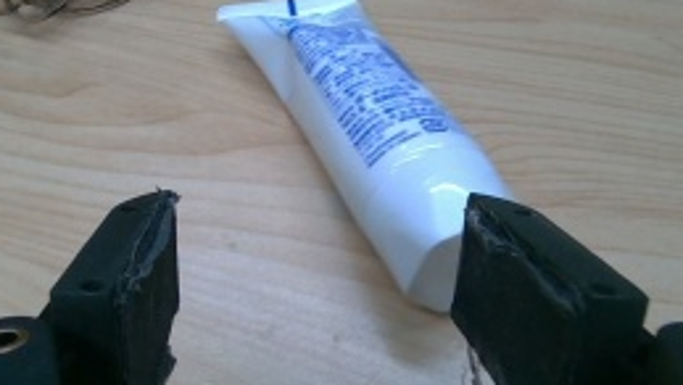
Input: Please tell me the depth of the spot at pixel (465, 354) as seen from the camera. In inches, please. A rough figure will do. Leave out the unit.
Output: 6
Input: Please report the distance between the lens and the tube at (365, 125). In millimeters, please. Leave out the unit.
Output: 163
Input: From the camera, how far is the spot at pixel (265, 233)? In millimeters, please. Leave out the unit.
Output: 185
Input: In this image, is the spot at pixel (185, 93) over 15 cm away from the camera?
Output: Yes.
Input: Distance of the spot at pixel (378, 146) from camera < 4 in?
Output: No.
